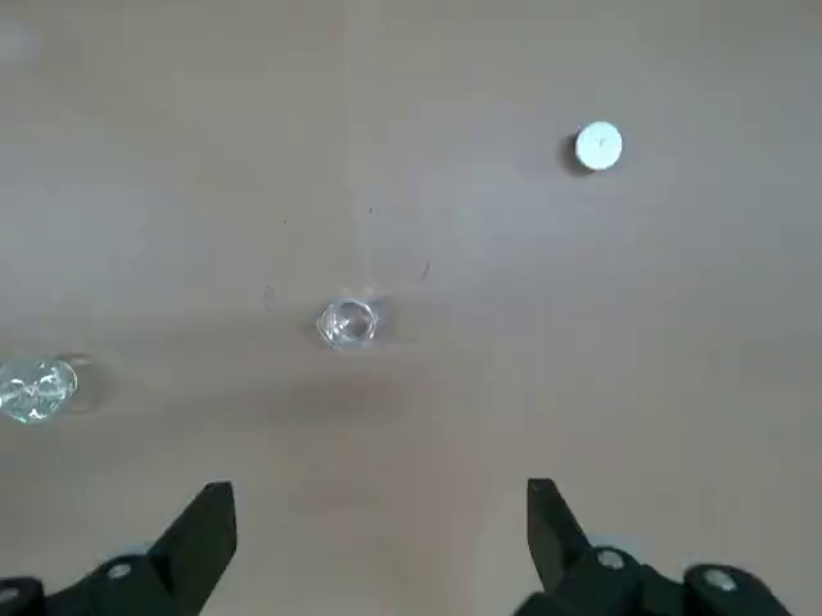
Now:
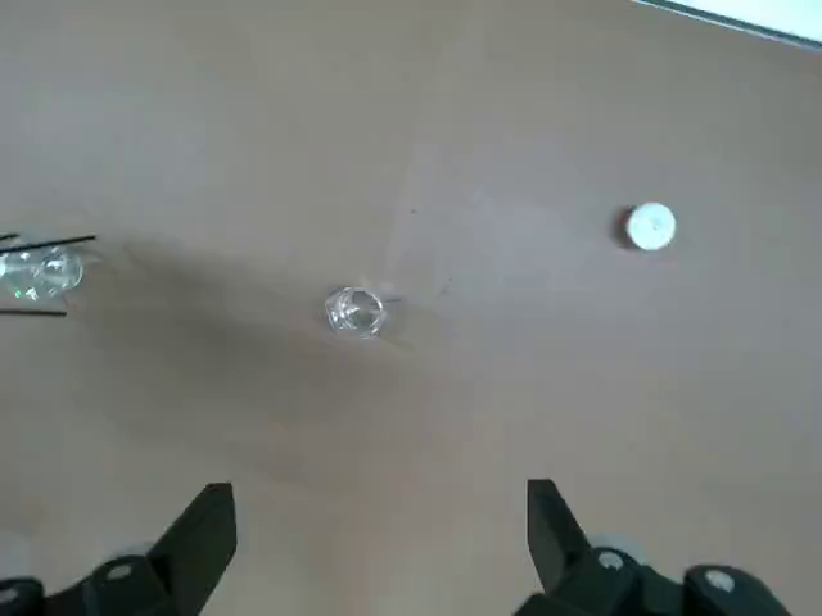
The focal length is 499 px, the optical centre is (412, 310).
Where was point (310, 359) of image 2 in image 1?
[321, 384]
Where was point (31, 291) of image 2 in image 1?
[34, 412]
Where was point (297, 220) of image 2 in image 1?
[262, 256]
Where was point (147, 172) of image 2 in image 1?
[103, 261]
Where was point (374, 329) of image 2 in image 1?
[371, 334]
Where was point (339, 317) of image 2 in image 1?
[334, 334]
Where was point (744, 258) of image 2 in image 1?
[696, 146]
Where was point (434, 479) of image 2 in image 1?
[478, 456]
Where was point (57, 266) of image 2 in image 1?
[50, 379]
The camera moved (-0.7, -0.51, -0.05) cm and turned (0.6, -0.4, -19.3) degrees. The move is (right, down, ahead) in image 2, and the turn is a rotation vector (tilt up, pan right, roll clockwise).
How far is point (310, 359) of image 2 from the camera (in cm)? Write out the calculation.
Match in image 1: (321, 384)
Lens distortion: small
Without the rotation = (321, 384) rotated by (-0.6, 0.4, 19.3) degrees = (304, 355)
Shift in x = 304 - 310 = -6 px, too small to triangulate
Depth ≈ 62.5 cm
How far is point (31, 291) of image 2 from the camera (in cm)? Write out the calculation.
Match in image 1: (34, 412)
Lens distortion: small
Without the rotation = (34, 412) rotated by (-0.6, 0.4, 19.3) degrees = (26, 287)
Shift in x = 26 - 31 = -5 px, too small to triangulate
Depth ≈ 63.0 cm
